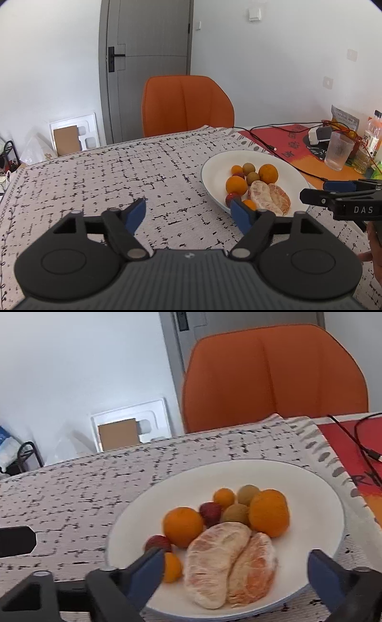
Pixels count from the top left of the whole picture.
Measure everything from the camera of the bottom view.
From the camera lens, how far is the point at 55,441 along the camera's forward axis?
1901 millimetres

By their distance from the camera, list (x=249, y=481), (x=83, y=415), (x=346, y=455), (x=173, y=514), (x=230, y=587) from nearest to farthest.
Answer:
(x=230, y=587) → (x=173, y=514) → (x=249, y=481) → (x=346, y=455) → (x=83, y=415)

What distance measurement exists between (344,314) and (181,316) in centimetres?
84.2

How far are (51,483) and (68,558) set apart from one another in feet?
0.776

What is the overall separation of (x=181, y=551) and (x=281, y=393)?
623 millimetres

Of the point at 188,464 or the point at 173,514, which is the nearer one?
the point at 173,514

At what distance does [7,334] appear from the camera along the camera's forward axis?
159.3 centimetres

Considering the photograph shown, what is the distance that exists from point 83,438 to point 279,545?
1811 mm

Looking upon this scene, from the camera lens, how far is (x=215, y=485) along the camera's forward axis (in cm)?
33.9

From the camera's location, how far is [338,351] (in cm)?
70.3

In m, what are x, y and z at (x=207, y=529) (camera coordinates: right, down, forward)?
(0.014, 0.055, 0.269)

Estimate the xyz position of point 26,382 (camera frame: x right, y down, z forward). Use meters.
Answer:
(-1.065, -0.539, 1.736)

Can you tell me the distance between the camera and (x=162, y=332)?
158.8cm

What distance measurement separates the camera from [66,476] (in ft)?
1.724

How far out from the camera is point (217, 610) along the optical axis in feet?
0.660

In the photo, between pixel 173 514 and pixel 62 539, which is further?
pixel 62 539

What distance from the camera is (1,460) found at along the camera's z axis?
67.69 inches
